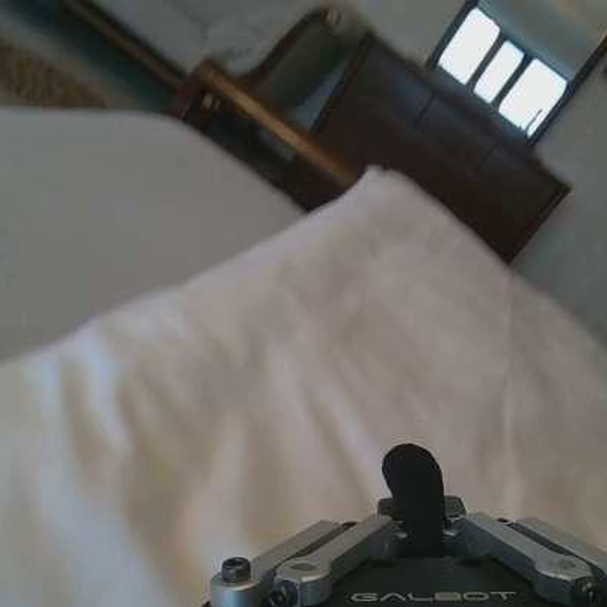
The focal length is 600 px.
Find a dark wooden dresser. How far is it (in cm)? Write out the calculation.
Location: (396, 114)
Endpoints: (339, 83), (548, 213)
Size in the image = √((548 - 339)² + (213 - 83)²) = 246 px
True size ≈ 113.8 cm
Depth = focal length × true size / size in the image = 600 × 113.8 / 246 = 277.6 cm
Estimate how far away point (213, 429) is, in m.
0.331
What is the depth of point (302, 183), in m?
2.937
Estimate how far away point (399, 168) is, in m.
2.819
